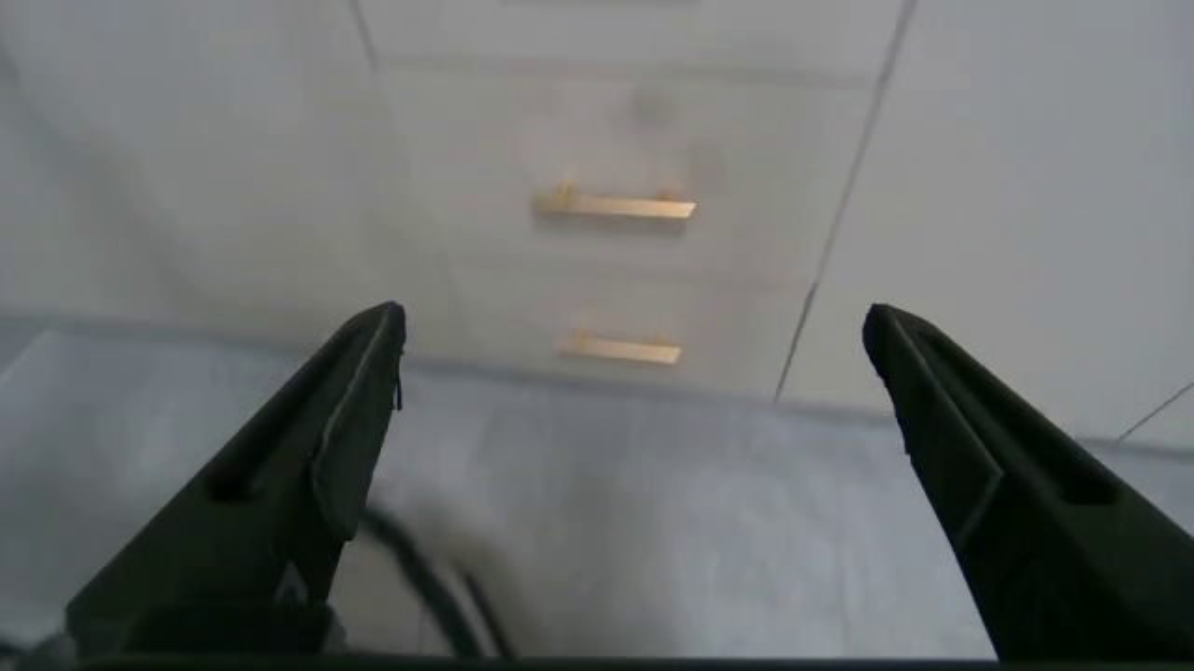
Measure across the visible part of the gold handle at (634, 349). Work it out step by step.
Physical span ≈ 14.8 cm
Edges: (561, 341), (677, 355)
Apparent span = √((677 − 561)² + (355 − 341)²) = 117 px
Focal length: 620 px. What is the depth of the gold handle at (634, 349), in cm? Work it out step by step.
Distance from the camera = focal length × physical span / apparent span = 620 × 14.8 / 117 = 78.4 cm
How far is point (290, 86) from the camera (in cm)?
54.3
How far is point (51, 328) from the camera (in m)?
1.056
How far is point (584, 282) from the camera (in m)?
0.690
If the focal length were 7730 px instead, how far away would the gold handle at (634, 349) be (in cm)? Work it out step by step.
Distance from the camera = focal length × physical span / apparent span = 7730 × 14.8 / 117 = 977.8 cm
